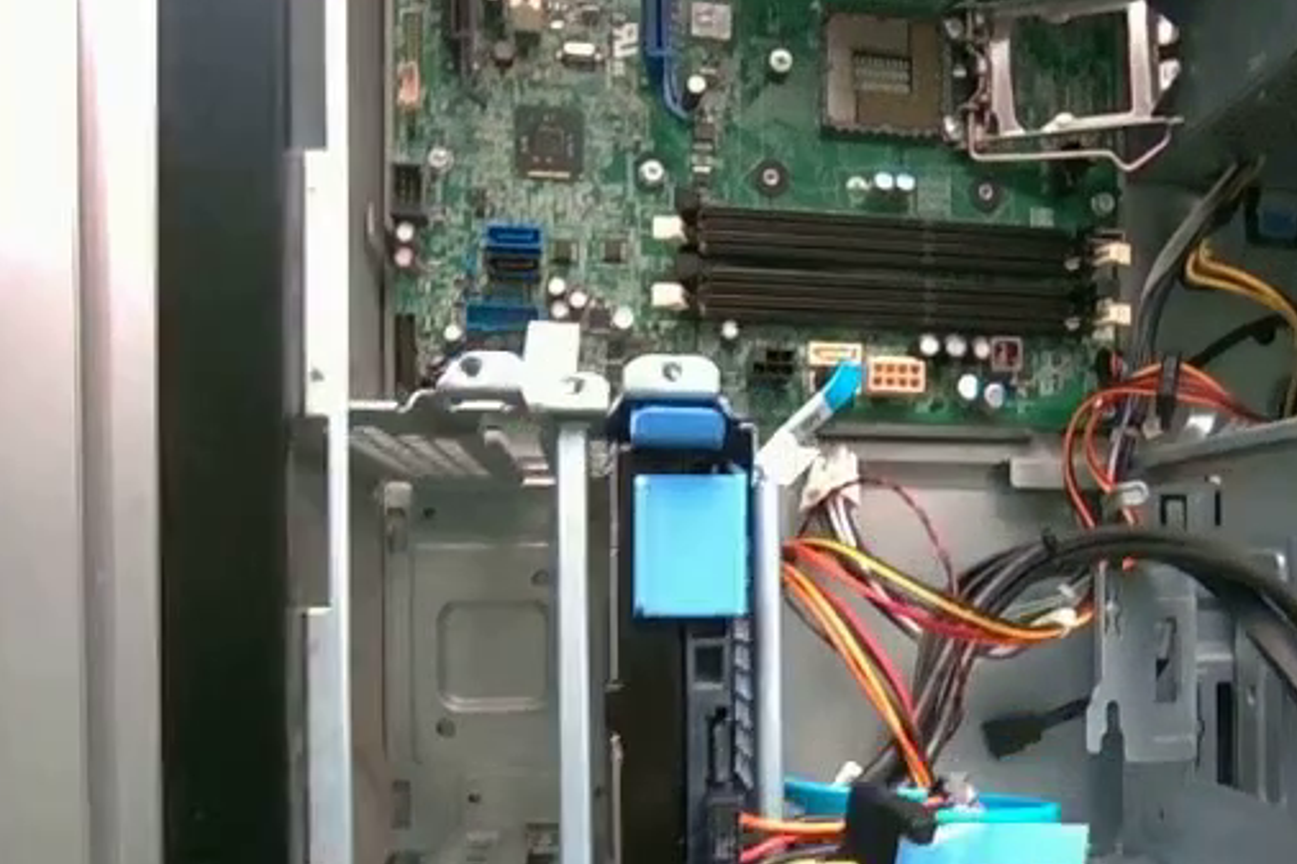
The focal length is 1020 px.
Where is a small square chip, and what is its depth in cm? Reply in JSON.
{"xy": [547, 132], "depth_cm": 31.8}
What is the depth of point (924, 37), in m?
0.340
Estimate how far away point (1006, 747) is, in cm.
36.1
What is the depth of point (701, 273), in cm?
32.2
